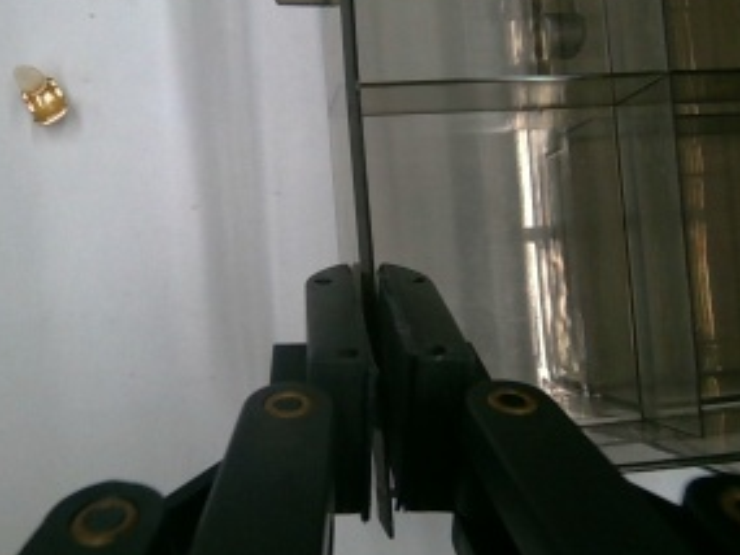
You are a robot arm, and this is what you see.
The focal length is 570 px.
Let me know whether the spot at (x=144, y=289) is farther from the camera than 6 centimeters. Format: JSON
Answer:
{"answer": true}
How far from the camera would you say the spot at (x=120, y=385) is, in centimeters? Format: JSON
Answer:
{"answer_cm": 14.3}
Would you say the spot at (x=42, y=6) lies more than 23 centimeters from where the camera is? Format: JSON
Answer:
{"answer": false}
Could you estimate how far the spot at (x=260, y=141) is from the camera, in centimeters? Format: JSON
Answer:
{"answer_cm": 15.2}
